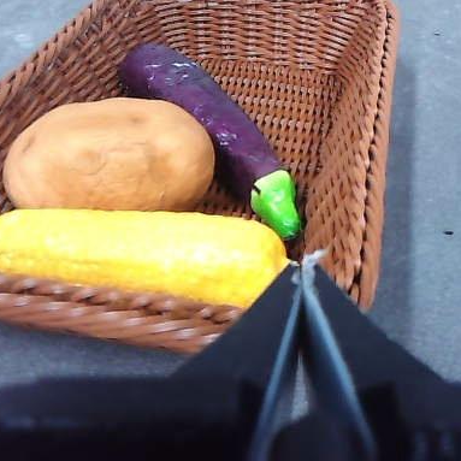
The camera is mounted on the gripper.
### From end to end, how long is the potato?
0.087 m

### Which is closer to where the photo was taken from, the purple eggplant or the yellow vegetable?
The yellow vegetable

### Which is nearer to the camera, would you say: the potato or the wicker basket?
The potato

